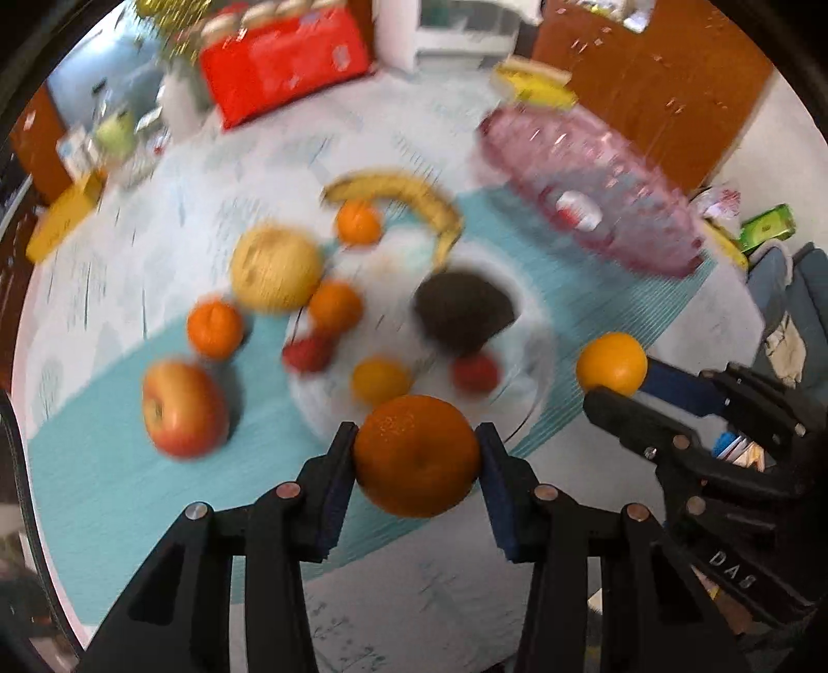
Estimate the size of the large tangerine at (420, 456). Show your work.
Real size ~ 4.3 cm
Edge pixels: (353, 452), (479, 460)
Apparent size = sqrt((479 - 353)**2 + (460 - 452)**2) = 126 px
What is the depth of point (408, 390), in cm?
19.8
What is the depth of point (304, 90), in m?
0.36
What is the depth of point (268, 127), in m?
0.35
